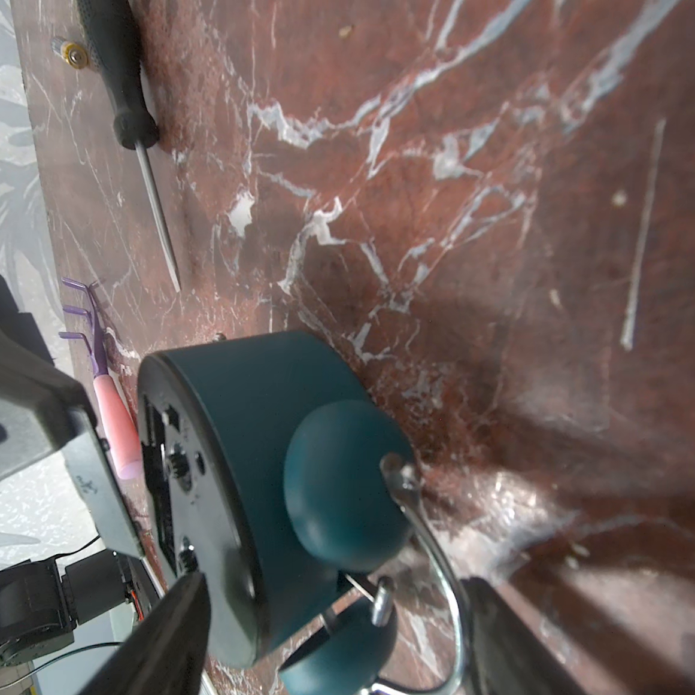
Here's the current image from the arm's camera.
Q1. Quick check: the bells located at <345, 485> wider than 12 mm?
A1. Yes

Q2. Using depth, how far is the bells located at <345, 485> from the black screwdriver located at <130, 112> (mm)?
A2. Best guess: 212 mm.

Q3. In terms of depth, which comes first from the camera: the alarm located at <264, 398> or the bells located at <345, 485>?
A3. That's the bells.

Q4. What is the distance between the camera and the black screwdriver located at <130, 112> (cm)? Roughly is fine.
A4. It's 20 cm away.

